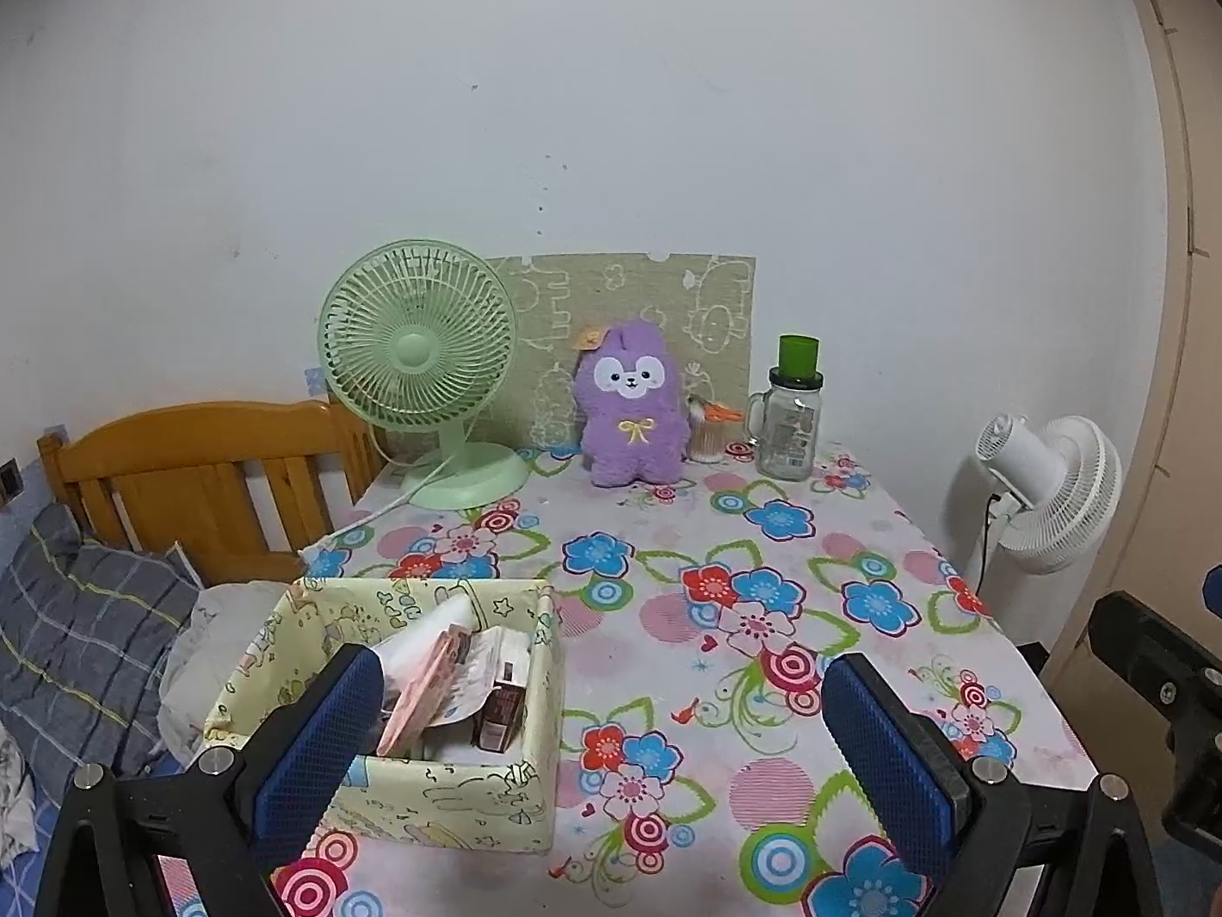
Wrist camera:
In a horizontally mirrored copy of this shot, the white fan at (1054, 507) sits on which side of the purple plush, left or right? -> left
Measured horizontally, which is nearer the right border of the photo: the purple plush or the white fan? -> the white fan
